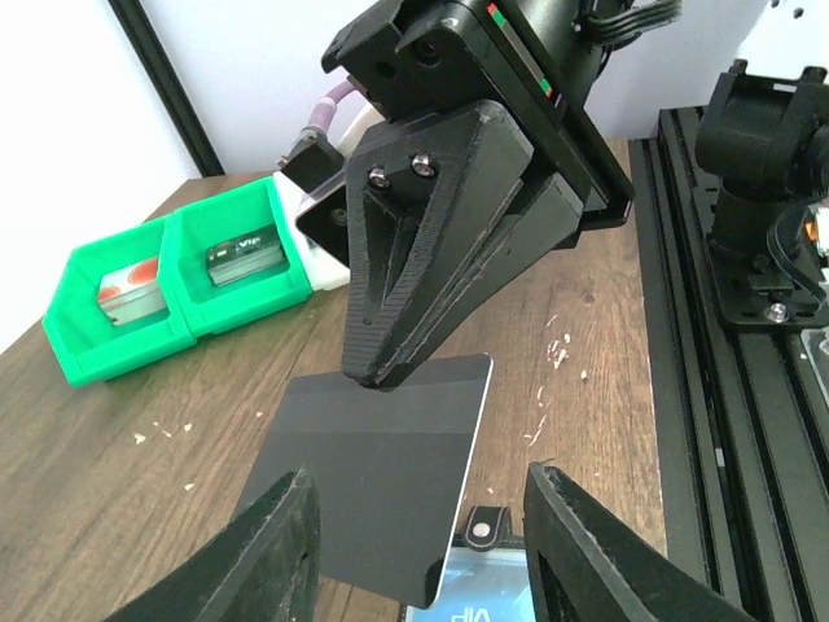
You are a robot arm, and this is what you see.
Suppose we store range-from-camera for the black card at <386, 452> and the bright blue credit card at <485, 588>. Which gets the minimum of the two ranges, the black card at <386, 452> or the bright blue credit card at <485, 588>?
the black card
Suppose the black card at <386, 452> and the bright blue credit card at <485, 588> were aligned directly in front of the lens, one behind the other. Which would hide the other, the bright blue credit card at <485, 588> or the black card at <386, 452>?
the black card
